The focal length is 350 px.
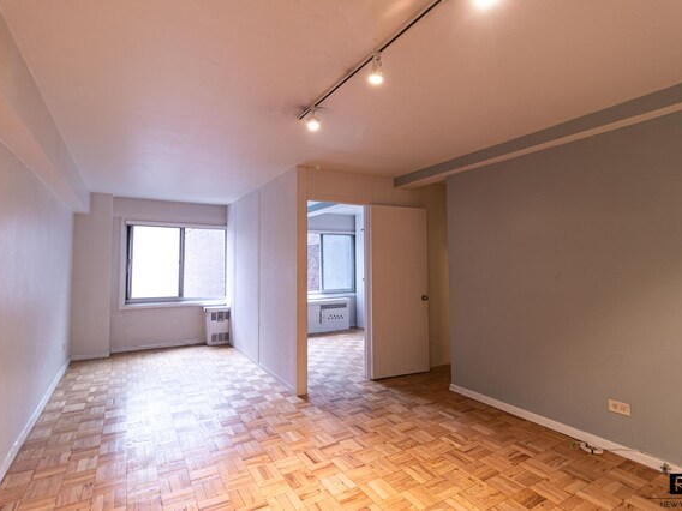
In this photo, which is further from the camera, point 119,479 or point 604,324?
point 604,324

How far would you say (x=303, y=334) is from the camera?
3.72 metres

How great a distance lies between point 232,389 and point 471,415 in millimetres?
2496

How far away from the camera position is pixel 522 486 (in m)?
2.18

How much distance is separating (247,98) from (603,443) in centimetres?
352

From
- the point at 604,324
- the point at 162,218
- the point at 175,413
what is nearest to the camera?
the point at 604,324

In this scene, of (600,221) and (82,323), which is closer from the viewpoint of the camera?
(600,221)

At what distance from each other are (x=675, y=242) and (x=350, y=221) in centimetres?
613

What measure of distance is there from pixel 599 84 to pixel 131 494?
12.3ft

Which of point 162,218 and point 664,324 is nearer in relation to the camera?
point 664,324

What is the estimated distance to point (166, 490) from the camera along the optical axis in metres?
2.11

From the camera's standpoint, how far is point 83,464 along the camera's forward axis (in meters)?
2.38

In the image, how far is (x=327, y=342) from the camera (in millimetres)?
6371

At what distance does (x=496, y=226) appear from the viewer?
346cm

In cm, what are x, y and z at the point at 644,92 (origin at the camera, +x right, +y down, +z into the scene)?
(192, -103, 225)

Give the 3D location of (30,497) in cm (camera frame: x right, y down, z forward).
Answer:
(-186, 145, 204)

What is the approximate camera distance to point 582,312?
2768 mm

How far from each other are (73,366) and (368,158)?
4840mm

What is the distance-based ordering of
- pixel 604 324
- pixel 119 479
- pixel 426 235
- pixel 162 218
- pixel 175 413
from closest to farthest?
pixel 119 479, pixel 604 324, pixel 175 413, pixel 426 235, pixel 162 218

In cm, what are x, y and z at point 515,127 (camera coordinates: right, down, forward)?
(138, -101, 279)

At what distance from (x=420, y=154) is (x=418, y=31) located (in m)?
1.88

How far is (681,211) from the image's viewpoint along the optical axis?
90.8 inches

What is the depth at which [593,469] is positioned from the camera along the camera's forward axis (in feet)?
7.73
